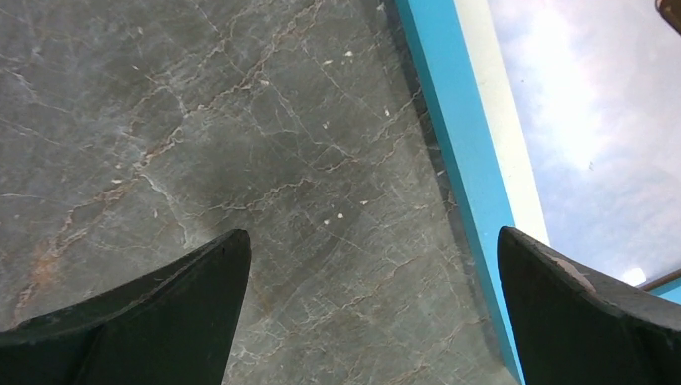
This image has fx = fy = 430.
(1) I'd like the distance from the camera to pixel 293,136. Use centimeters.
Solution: The camera is 20.4 centimeters from pixel 293,136.
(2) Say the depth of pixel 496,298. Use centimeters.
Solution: The depth is 21.4 centimeters.
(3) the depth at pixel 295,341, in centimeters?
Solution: Depth: 22.6 centimeters.
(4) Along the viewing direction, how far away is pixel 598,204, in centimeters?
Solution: Maybe 21.8 centimeters.
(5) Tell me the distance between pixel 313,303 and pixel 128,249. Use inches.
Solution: I get 3.6 inches.
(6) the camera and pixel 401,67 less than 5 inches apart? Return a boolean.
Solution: false
